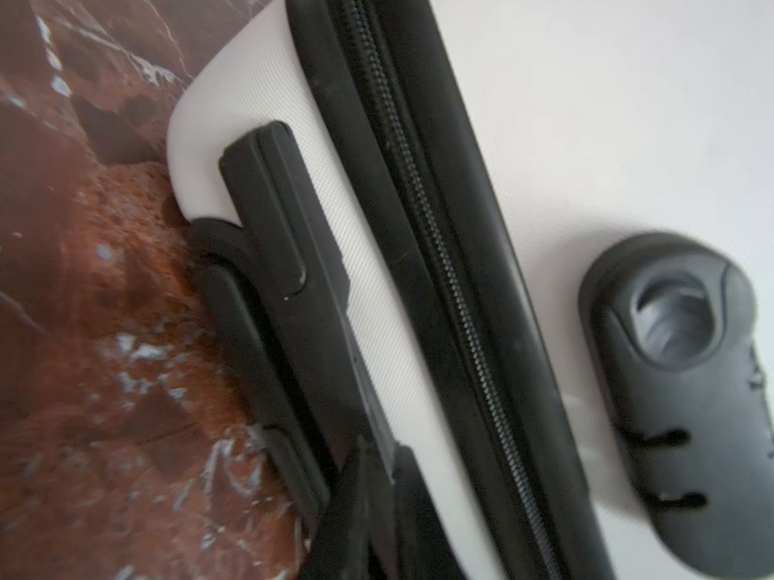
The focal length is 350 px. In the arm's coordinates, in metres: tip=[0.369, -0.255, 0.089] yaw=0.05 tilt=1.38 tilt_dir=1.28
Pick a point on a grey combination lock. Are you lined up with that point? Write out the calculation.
Grey combination lock: pixel (685, 404)
Where the gripper would land, going straight down: (186, 501)
Gap right in the image ≈ 0.009 m
Gap up in the image ≈ 0.006 m
Image right, in the arm's axes = (cos(yaw), sin(yaw)) = (cos(0.05), sin(0.05)) = (0.999, 0.050)
Image up, in the arm's axes = (-sin(yaw), cos(yaw)) = (-0.050, 0.999)
Move = gap right * image right + gap up * image up = 0.009 * (0.999, 0.050) + 0.006 * (-0.050, 0.999) = (0.009, 0.006) m
Target = tip + move = (0.369, -0.255) + (0.009, 0.006) = (0.378, -0.249) m
Length of the move = sqrt(0.009^2 + 0.006^2) = 0.011 m
Lined up (within 0.02 m)? 0.011 < 0.02, so yes
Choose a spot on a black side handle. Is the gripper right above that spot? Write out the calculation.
Black side handle: pixel (272, 280)
Where the gripper would land, going straight down: (186, 501)
Gap right in the image ≈ -0.037 m (measured in the arm's xy plane; from this camera angle, the point appears right of the landing spot)
Gap up in the image ≈ 0.042 m
Image right, in the arm's axes = (cos(yaw), sin(yaw)) = (cos(0.05), sin(0.05)) = (0.999, 0.050)
Image up, in the arm's axes = (-sin(yaw), cos(yaw)) = (-0.050, 0.999)
Move = gap right * image right + gap up * image up = -0.037 * (0.999, 0.050) + 0.042 * (-0.050, 0.999) = (-0.039, 0.040) m
Target = tip + move = (0.369, -0.255) + (-0.039, 0.040) = (0.330, -0.215) m
Length of the move = sqrt((-0.039)^2 + 0.040^2) = 0.056 m
Lined up (within 0.02 m)? 0.056 >= 0.02, so no
